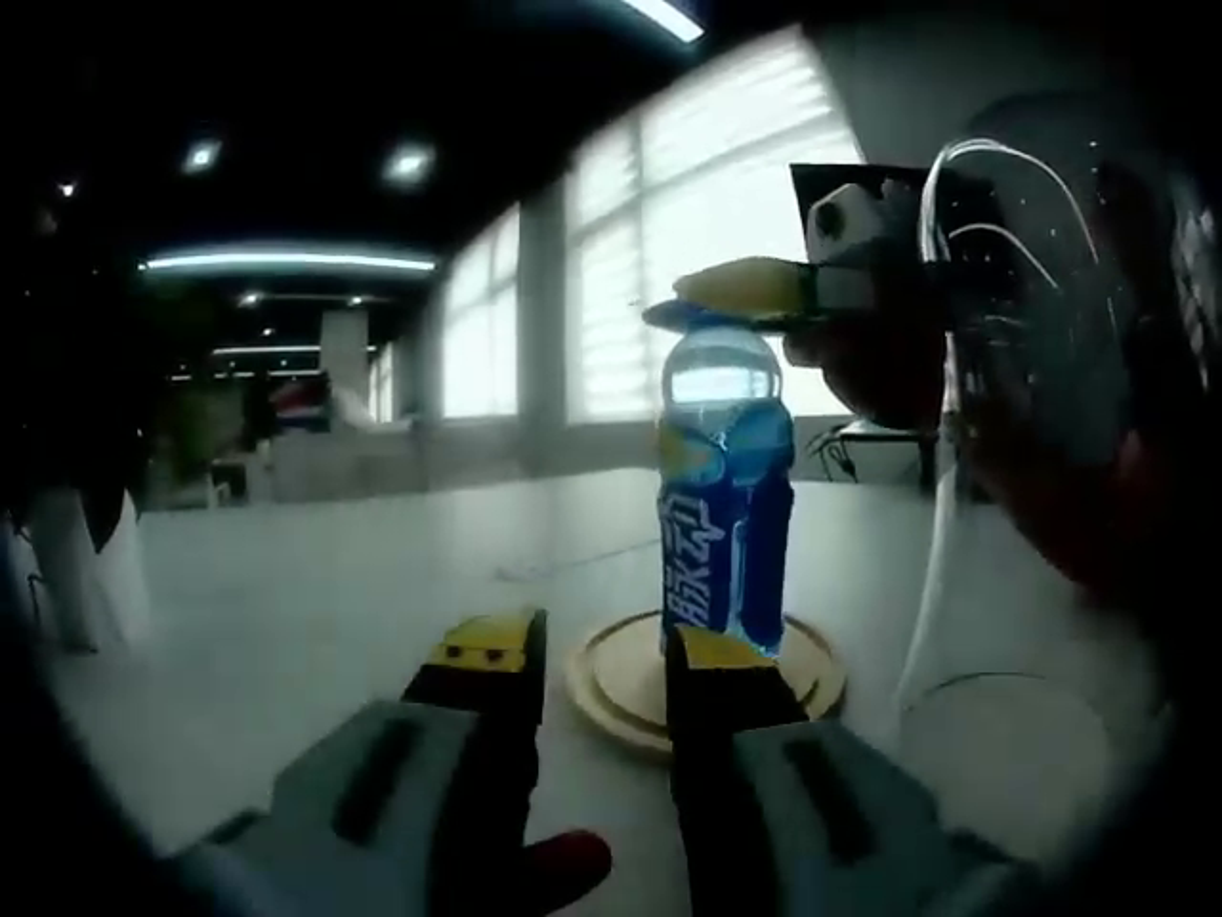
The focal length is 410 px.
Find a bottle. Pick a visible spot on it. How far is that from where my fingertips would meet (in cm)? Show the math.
Where the fingertips would meet: pixel (614, 600), depth ≈ 12.4 cm
Bottle: pixel (728, 425), depth ≈ 17.2 cm
Ahead = object depth - fingertip depth = 17.2 - 12.4 = 4.8 cm
Right of the fingertips ≈ 4.9 cm
Down from the fingertips ≈ -5.9 cm
Total distance = sqrt(ahead^2 + right^2 + down^2) = sqrt(4.8^2 + 4.9^2 + (-5.9)^2) = 9.0 cm
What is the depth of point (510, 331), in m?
2.85
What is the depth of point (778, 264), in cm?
16.2
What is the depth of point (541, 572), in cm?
41.8
